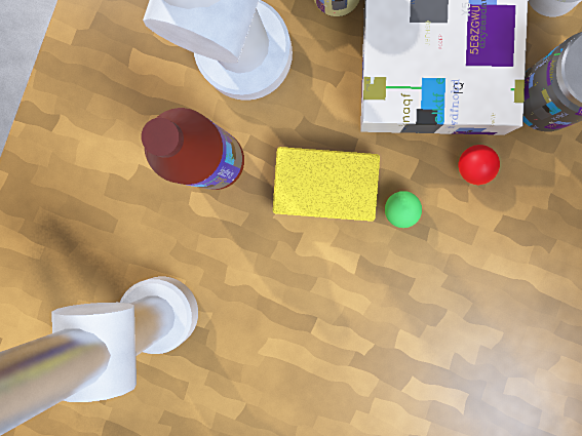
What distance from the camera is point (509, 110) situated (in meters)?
0.523

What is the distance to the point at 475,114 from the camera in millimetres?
526

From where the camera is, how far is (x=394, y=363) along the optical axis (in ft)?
1.959

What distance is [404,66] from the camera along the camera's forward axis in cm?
53.2

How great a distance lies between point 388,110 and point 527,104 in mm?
145

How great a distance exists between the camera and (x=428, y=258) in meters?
0.593

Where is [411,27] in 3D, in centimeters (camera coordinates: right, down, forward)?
(11.9, -18.8, 53.2)

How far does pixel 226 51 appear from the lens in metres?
0.431

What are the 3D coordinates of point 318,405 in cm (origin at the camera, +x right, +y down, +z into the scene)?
(3.2, 21.4, 60.5)

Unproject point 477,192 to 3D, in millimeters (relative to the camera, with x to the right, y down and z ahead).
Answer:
(207, -28, 587)

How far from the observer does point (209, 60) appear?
579 mm

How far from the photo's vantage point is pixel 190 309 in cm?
58.7

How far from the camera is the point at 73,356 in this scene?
38.5 cm
